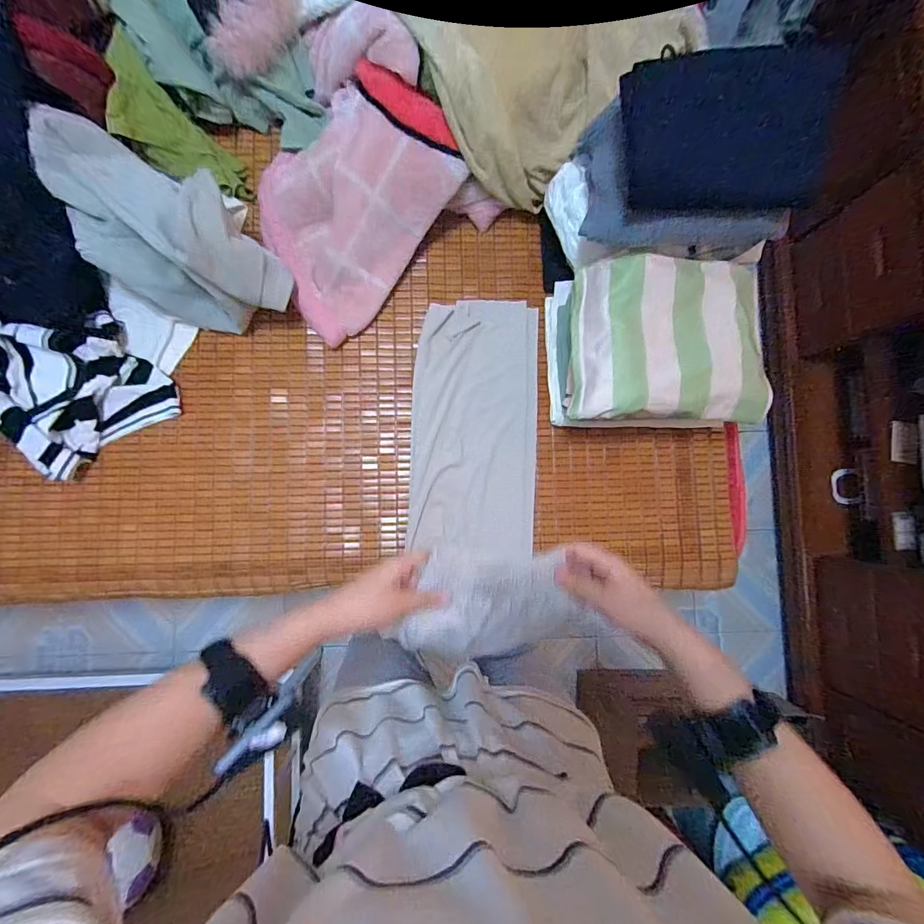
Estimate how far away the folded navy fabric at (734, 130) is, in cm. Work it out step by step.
Edge pixels: (619, 101), (838, 101)
Actual span ≈ 29.0 cm
Span in pixels = 838 - 619 = 219 px
Focal length ≈ 440 px
Distance = focal length · actual span / span in pixels = 440 · 29.0 / 219 = 58.3 cm
